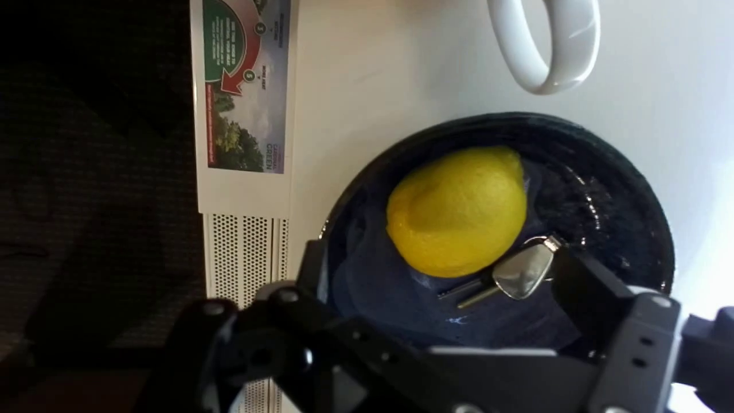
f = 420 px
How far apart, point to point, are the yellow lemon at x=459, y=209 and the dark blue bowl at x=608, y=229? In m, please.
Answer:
approximately 0.103m
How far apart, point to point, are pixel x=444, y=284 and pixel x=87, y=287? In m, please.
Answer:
approximately 1.195m
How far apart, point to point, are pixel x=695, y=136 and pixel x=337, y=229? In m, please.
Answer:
approximately 0.223m
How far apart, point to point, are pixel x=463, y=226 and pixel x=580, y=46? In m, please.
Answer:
approximately 0.084m
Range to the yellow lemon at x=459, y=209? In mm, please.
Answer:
approximately 186mm
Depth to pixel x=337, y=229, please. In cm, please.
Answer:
approximately 21.5cm
